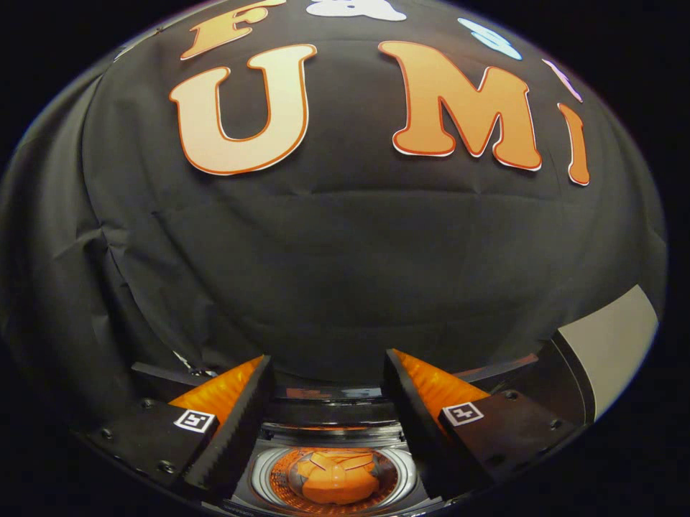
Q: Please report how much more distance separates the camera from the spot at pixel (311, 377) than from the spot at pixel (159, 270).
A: 22.0 cm
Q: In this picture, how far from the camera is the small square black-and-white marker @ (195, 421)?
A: 5.4 cm
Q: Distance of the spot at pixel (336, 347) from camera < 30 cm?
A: nope
